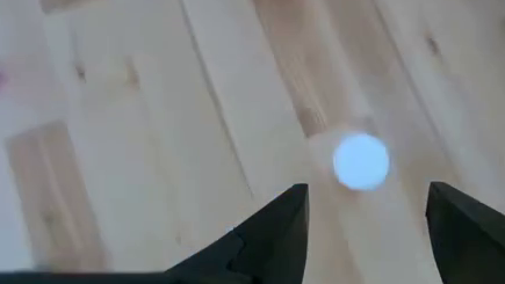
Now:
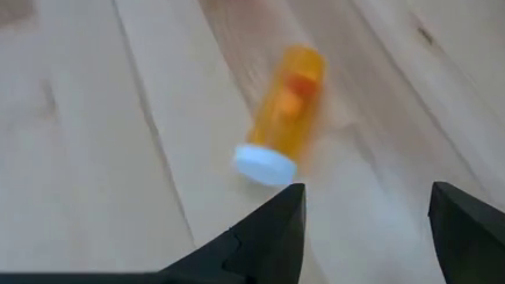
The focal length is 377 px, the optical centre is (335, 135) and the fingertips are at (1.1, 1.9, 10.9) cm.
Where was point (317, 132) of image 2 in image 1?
[340, 119]
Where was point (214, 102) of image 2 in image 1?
[262, 85]
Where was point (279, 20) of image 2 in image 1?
[315, 15]
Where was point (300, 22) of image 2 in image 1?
[332, 20]
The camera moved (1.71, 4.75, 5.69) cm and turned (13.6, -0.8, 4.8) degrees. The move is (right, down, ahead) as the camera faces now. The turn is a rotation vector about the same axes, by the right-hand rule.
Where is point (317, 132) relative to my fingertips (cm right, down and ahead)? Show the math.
In image 1: (340, 119)
Lens distortion: small
Corrected for the turn = (340, 119) rotated by (-13.6, 0.8, -4.8) degrees = (348, 209)
Disparity in y = 209 - 132 = 77 px
Pixels from centre = 209 - 135 = 74 px
Depth = (focal length * move down - pixels from centre * move ahead) / disparity = (377 * 4.75 - 74 * 5.69) / 77 = (1790.75 - 421.06) / 77 = 1369.69 / 77 = 17.8 cm
Right of the camera = (x - centre x) * depth / focal length = (317 - 335) * 17.8 / 377 = -0.8 cm
Down from the camera = (y - centre y) * depth / focal length = (132 - 135) * 17.8 / 377 = -0.1 cm
From the fingertips = (right, down, depth) - fingertips = (-0.8, -0.1, 17.8) - (1.1, 1.9, 10.9) = (-1.9, -2.0, 6.9) cm
If I closed now, would that point be between the fingertips? no
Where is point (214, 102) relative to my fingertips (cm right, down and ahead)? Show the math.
In image 1: (262, 85)
Lens distortion: small
Corrected for the turn = (262, 85) rotated by (-13.6, 0.8, -4.8) degrees = (267, 181)
Disparity in y = 181 - 102 = 79 px
Pixels from centre = 181 - 135 = 46 px
Depth = (focal length * move down - pixels from centre * move ahead) / disparity = (377 * 4.75 - 46 * 5.69) / 79 = (1790.75 - 261.74) / 79 = 1529.01 / 79 = 19.4 cm
Right of the camera = (x - centre x) * depth / focal length = (214 - 335) * 19.4 / 377 = -6.2 cm
Down from the camera = (y - centre y) * depth / focal length = (102 - 135) * 19.4 / 377 = -1.7 cm
From the fingertips = (right, down, depth) - fingertips = (-6.2, -1.7, 19.4) - (1.1, 1.9, 10.9) = (-7.3, -3.6, 8.5) cm
If I closed now, would that point be between the fingertips? no
